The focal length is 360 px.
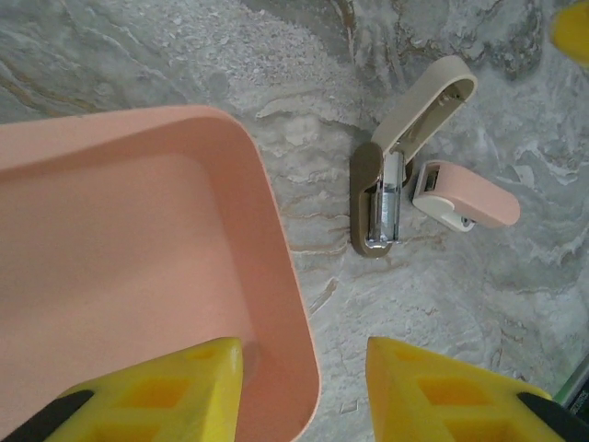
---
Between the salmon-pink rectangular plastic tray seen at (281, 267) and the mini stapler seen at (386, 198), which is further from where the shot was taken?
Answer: mini stapler
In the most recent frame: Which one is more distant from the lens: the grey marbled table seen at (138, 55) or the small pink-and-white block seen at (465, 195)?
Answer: small pink-and-white block
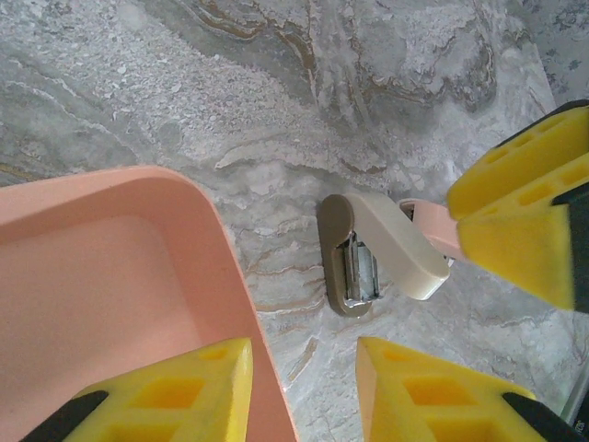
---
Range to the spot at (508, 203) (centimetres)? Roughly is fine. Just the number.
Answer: 12
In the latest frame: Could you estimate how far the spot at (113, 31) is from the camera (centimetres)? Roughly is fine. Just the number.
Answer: 15
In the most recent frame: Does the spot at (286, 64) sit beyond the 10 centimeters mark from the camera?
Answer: yes
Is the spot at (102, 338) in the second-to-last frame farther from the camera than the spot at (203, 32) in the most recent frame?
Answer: no
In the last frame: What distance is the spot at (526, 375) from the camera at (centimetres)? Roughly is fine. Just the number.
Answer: 30
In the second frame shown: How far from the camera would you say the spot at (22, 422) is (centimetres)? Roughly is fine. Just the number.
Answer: 11
